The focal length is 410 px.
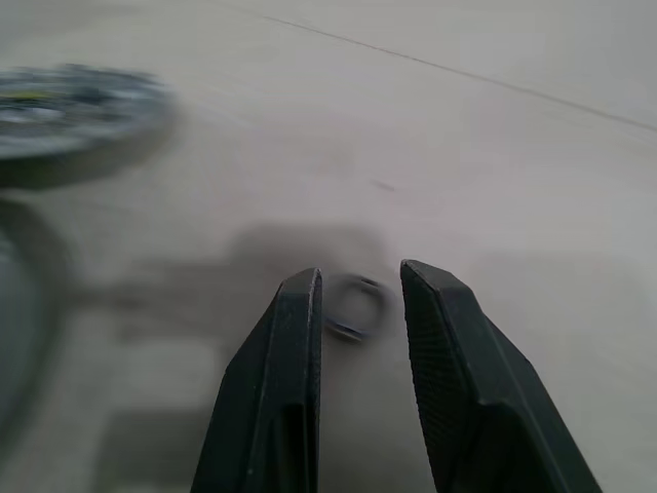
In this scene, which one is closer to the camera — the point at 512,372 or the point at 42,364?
the point at 512,372

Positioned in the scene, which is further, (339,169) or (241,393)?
(339,169)

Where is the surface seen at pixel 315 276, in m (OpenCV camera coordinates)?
(-0.002, 0.006, 0.087)

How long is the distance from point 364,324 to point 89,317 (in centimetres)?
7.3

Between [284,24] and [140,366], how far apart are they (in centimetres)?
20.4

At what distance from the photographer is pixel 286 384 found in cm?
6.3

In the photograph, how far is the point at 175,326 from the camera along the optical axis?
107 millimetres

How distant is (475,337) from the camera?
66mm

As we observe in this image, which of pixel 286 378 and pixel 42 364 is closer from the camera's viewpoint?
pixel 286 378

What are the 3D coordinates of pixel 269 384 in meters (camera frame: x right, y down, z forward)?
(-0.009, 0.021, 0.063)

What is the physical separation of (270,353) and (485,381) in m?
0.034

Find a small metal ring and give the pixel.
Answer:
(355, 308)

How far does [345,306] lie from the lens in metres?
0.110

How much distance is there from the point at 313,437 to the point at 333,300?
5.0 centimetres

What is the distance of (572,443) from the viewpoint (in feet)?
0.185

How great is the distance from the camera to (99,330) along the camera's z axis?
0.105 metres

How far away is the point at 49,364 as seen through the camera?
9.7cm

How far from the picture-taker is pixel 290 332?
7.1 cm
